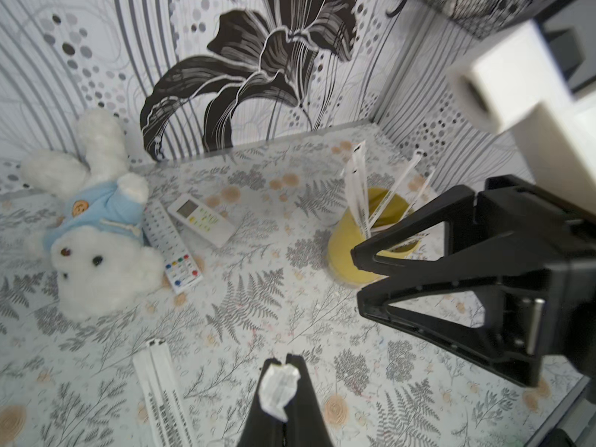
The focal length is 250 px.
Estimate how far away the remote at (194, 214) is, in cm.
49.6
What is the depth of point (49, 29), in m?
0.347
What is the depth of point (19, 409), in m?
0.320
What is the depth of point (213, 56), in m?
0.472
